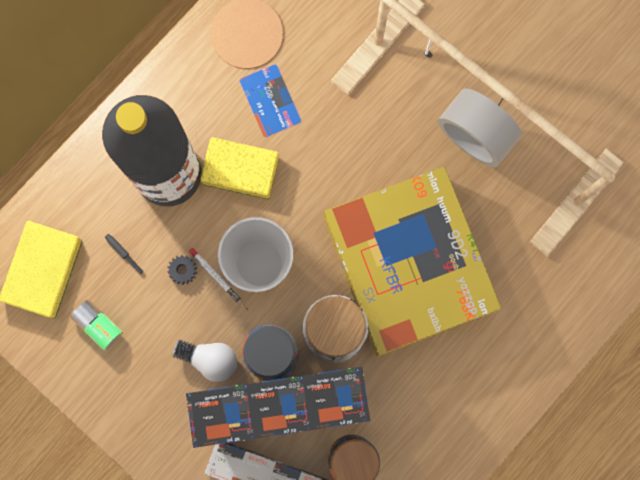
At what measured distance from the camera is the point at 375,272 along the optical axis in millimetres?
1458

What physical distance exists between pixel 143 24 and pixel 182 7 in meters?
0.08

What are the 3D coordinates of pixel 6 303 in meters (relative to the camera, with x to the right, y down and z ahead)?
(-0.396, 0.080, 1.486)

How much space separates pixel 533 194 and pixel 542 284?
11.8 cm

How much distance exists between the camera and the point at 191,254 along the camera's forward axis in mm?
1519

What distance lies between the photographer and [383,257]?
4.793ft

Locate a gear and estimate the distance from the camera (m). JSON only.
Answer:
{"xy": [179, 263], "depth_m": 1.505}

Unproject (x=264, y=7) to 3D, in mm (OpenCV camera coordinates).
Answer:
(-74, -309, 1564)

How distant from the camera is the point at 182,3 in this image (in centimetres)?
219.6

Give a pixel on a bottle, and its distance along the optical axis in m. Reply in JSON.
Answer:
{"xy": [152, 150], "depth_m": 1.278}

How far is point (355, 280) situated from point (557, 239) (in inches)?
10.74

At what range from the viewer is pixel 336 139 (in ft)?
5.07

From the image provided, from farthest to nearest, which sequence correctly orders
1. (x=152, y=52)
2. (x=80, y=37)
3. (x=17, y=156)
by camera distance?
(x=17, y=156), (x=80, y=37), (x=152, y=52)

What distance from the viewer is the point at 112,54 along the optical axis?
7.081ft

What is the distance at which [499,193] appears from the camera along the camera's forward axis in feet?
5.04

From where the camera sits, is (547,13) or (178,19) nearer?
(547,13)

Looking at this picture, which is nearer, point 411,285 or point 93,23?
point 411,285

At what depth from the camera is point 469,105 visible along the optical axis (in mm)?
1428

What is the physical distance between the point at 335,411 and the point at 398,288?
0.973 feet
